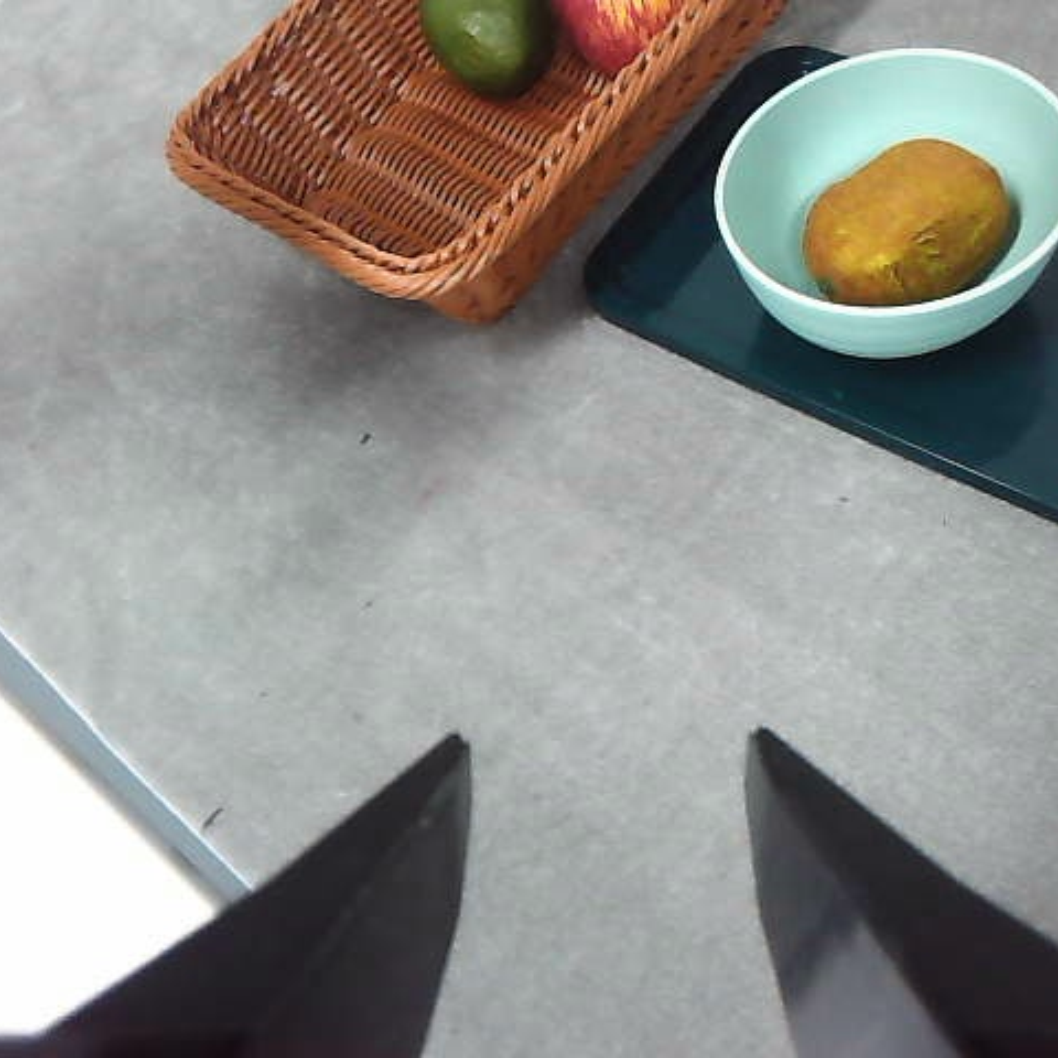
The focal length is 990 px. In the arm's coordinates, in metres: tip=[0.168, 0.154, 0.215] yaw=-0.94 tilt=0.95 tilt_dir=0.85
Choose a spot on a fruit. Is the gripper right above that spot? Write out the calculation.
Fruit: at (911, 230)
Spot straight below the gripper: (799, 976)
Error right in the picture ≈ 0.066 m
Error up in the picture ≈ 0.224 m
Picture right, in the arm's axes = (cos(yaw), sin(yaw)) = (cos(-0.94), sin(-0.94)) = (0.590, -0.808)
Picture up, in the arm's axes = (-sin(yaw), cos(yaw)) = (0.808, 0.590)
Move = error right × picture right + error up × picture up = 0.066 × (0.590, -0.808) + 0.224 × (0.808, 0.590) = (0.220, 0.079) m
Goal = tip + move = (0.168, 0.154) + (0.220, 0.079) = (0.388, 0.233) m
Length of the move = √(0.220² + 0.079²) = 0.234 m
Lined up (within 0.02 m)? 0.234 ≥ 0.02, so no
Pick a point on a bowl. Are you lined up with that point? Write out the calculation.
Bowl: at (829, 122)
Spot straight below the gripper: (799, 976)
Error right in the picture ≈ 0.046 m
Error up in the picture ≈ 0.290 m
Picture right, in the arm's axes = (cos(yaw), sin(yaw)) = (cos(-0.94), sin(-0.94)) = (0.590, -0.808)
Picture up, in the arm's axes = (-sin(yaw), cos(yaw)) = (0.808, 0.590)
Move = error right × picture right + error up × picture up = 0.046 × (0.590, -0.808) + 0.290 × (0.808, 0.590) = (0.261, 0.134) m
Goal = tip + move = (0.168, 0.154) + (0.261, 0.134) = (0.429, 0.288) m
Length of the move = √(0.261² + 0.134²) = 0.293 m
Lined up (within 0.02 m)? 0.293 ≥ 0.02, so no
